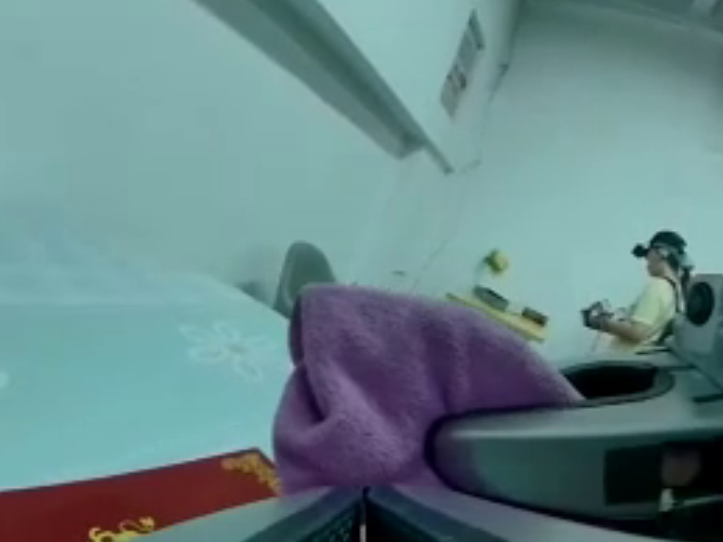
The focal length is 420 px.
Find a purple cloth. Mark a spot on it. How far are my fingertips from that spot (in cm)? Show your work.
Where the fingertips would meet: at (382, 476), depth ~ 11.0 cm
Purple cloth: at (386, 367), depth ~ 14.6 cm
Forward = object depth - fingertip depth = 14.6 - 11.0 = 3.6 cm
Right of the fingertips ~ 0.4 cm
Down from the fingertips ~ -2.4 cm
Straight-line distance = sqrt(forward**2 + right**2 + down**2) = sqrt(3.6**2 + 0.4**2 + (-2.4)**2) = 4.3 cm
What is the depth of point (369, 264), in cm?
241.8
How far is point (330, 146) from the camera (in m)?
1.624
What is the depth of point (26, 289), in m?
0.432
